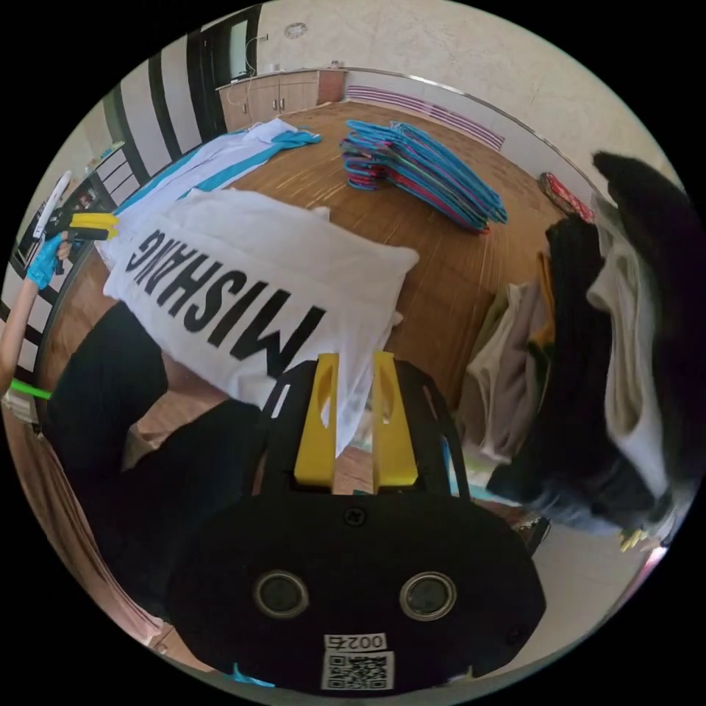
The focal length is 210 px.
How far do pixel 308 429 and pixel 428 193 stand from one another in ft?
1.657

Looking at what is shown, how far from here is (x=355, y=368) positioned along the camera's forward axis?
0.241 metres

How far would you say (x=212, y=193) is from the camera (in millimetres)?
293

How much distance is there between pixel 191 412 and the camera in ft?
0.669

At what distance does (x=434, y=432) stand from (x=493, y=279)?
412mm

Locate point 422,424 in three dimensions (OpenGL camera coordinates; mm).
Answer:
(26, -27, -76)

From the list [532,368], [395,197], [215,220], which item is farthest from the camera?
[395,197]

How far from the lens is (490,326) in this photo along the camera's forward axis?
0.274m

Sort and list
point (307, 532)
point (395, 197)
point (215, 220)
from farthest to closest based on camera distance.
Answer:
point (395, 197) → point (215, 220) → point (307, 532)

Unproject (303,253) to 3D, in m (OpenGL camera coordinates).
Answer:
(-0.077, 0.151, -0.276)

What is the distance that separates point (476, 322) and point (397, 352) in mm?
159

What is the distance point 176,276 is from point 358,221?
32.2 cm

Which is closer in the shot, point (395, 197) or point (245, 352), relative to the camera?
point (245, 352)

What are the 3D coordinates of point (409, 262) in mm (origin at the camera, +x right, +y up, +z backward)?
(84, 145, -293)

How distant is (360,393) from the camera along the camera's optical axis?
0.775 ft

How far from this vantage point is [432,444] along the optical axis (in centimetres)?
6.9

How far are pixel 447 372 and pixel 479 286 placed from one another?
0.629 ft

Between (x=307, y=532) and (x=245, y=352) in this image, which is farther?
(x=245, y=352)

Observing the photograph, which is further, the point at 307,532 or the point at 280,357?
the point at 280,357

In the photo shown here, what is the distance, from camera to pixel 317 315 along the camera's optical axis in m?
0.246

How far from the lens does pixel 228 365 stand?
21.6 cm

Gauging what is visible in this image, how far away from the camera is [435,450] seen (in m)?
0.067

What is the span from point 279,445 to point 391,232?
38.2 cm
